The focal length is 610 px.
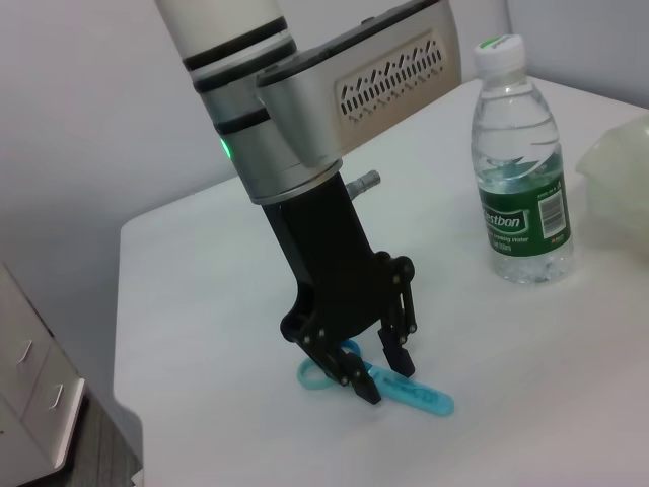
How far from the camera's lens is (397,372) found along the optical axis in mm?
421

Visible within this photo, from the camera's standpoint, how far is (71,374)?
75.42 inches

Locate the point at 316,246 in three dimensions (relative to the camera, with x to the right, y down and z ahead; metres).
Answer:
(-0.008, 0.001, 0.335)

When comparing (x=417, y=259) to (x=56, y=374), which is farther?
(x=56, y=374)

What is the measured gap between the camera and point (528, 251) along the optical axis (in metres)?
0.447

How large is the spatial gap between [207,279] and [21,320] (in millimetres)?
1354

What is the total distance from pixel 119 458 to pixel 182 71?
48.21 inches

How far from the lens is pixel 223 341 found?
0.528 m

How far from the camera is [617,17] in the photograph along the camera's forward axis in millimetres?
674

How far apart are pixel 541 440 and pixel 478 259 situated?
0.642 feet

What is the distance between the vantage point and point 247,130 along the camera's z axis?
0.981 feet

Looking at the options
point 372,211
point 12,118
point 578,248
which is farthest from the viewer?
point 12,118

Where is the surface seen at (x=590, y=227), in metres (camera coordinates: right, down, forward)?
(0.213, -0.014, 0.509)

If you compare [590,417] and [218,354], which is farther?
[218,354]

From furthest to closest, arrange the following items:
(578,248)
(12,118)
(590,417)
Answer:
(12,118) → (578,248) → (590,417)

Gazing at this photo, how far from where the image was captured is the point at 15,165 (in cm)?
78.2

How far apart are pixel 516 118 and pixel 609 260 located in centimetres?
14.1

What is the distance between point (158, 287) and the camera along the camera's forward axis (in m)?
0.650

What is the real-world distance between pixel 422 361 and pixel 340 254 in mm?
132

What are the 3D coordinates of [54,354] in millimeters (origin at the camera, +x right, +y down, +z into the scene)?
(-831, 329, 1860)

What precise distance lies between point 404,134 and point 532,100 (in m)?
0.410

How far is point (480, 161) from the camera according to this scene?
433 millimetres

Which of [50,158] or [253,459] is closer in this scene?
[253,459]
